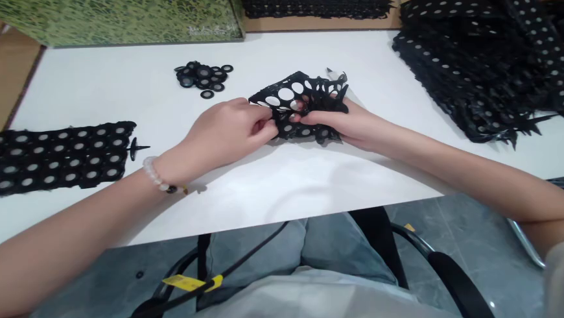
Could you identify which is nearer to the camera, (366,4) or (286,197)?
(286,197)

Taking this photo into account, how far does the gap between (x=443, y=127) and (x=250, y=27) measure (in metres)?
0.400

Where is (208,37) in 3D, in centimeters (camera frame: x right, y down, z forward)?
(-12.4, -27.0, 32.1)

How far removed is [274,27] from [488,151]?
45.1 cm

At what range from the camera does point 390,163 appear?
11.05 inches

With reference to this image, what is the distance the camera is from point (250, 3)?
0.341 meters

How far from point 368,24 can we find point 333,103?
1.006ft

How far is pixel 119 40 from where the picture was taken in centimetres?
31.7

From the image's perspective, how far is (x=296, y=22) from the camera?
0.334 m

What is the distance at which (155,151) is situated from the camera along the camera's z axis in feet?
0.984

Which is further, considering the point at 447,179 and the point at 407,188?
the point at 407,188

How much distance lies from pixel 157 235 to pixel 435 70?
0.489 metres

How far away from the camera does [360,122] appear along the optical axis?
0.712ft

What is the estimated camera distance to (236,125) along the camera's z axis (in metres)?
0.228

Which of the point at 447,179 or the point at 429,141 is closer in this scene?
the point at 429,141

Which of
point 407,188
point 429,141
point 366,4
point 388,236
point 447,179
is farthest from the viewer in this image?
point 388,236

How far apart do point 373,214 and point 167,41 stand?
2.078 feet

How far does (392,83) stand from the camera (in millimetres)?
311

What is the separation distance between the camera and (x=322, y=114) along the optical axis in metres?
0.222

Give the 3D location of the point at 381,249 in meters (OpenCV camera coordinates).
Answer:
(0.239, 0.276, 0.536)

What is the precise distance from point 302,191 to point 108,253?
1.025m

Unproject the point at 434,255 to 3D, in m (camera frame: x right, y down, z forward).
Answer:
(0.302, 0.247, 0.436)

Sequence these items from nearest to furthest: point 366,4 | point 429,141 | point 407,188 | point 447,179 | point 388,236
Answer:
point 429,141, point 447,179, point 407,188, point 366,4, point 388,236
